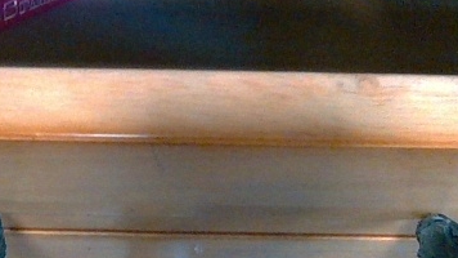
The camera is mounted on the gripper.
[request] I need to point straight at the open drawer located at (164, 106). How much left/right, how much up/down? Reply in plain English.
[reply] Just 0.008 m to the left and 0.032 m up.
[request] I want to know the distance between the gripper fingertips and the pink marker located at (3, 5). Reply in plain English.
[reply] Approximately 0.154 m.
